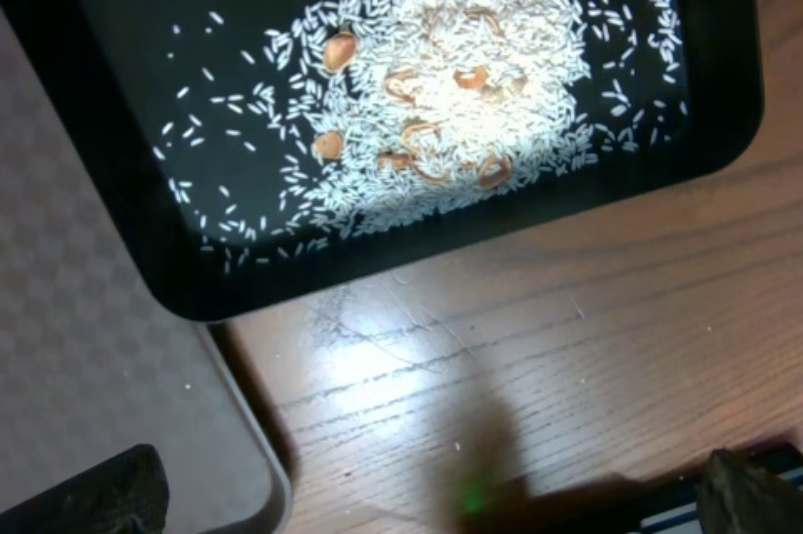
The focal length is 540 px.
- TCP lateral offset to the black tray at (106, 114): left by 14 centimetres
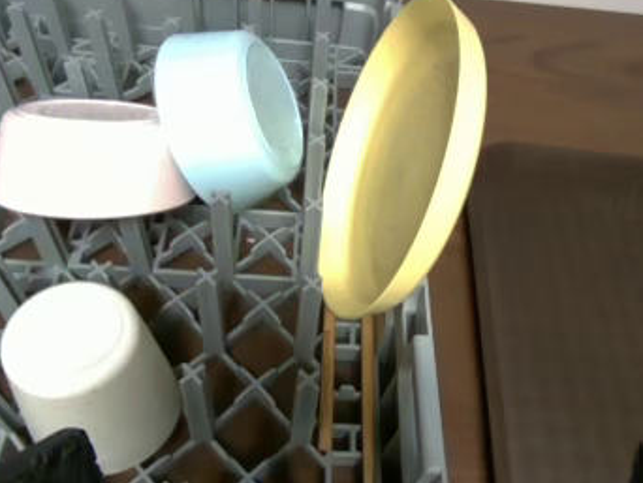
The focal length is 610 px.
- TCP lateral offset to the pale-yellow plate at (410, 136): right by 3 centimetres
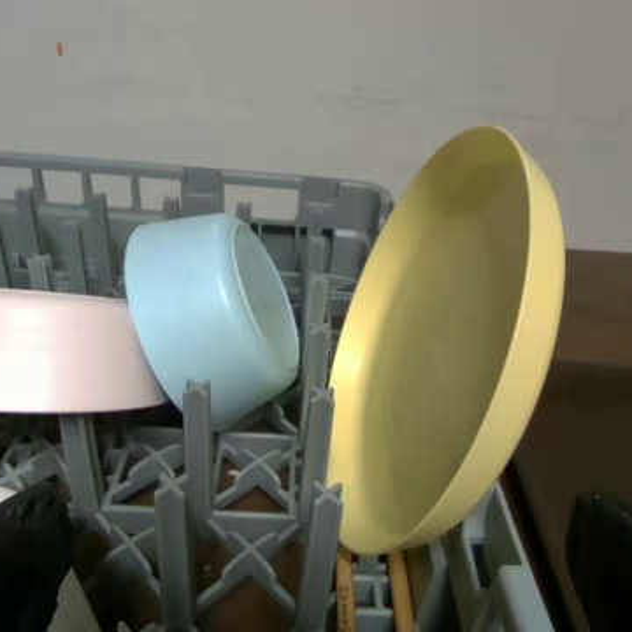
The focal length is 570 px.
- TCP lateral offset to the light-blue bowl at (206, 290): left by 5 centimetres
